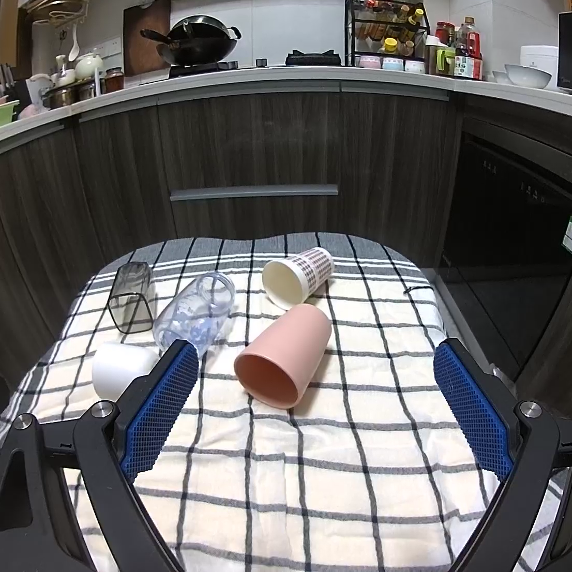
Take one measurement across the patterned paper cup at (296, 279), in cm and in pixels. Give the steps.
Real size ≈ 10.8 cm
Opposite edges: (264, 289), (334, 268)
Apparent size = √((334 − 264)² + (289 − 268)²) = 73 px
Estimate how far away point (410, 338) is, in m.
0.391
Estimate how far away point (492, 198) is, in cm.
78.3
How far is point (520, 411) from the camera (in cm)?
6.5
